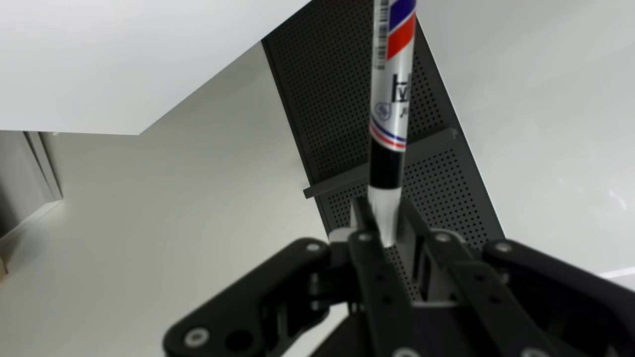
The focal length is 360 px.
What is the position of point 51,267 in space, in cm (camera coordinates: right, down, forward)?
(-104.2, 34.2, 142.0)

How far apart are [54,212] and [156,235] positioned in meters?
0.59

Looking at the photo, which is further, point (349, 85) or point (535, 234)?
point (349, 85)

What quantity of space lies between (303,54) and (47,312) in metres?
1.50

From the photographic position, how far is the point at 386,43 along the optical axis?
0.14 m

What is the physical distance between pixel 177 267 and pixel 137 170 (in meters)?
0.32

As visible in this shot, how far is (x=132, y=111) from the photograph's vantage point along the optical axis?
1.803ft

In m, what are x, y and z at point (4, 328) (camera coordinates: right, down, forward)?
(-1.434, 0.678, 1.659)

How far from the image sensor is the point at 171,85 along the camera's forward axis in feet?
1.69

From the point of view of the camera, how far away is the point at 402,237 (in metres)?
0.16

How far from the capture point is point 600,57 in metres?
0.55

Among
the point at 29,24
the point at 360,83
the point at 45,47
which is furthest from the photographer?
the point at 360,83

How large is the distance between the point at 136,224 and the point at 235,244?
0.41m

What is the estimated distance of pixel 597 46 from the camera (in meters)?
0.55

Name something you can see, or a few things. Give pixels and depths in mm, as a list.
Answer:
- marker (389, 109): 143 mm

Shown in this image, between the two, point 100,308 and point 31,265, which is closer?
point 100,308

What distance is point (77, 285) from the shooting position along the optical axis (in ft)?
4.40

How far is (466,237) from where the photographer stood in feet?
2.04
